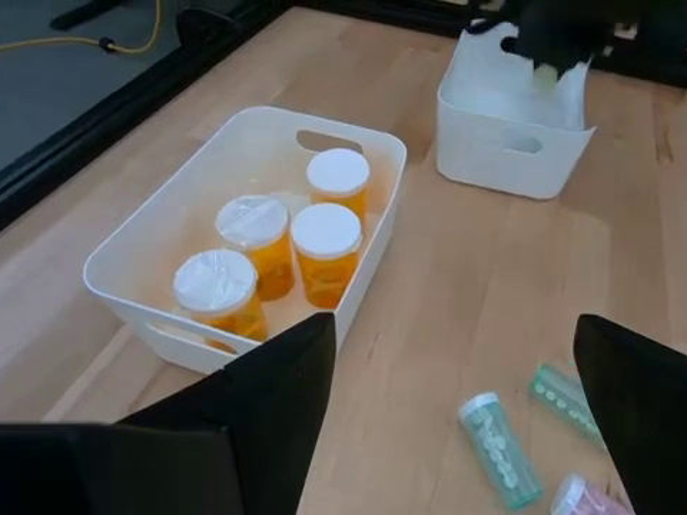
How far off is the white bin at (x=251, y=159) from whoever took this picture? (Unit: m) Number only.
=> 0.375
How far off is the white cap at (x=339, y=166) from whoever took this picture? (Unit: m) Number only.
=> 0.336
Measure the white cap at (x=339, y=166) to the white bin at (x=251, y=159), straight line. (Unit: m) Number only.
=> 0.088
Let's figure out how wide the white cap at (x=339, y=166) is. (Unit: m) Number only.
=> 0.045
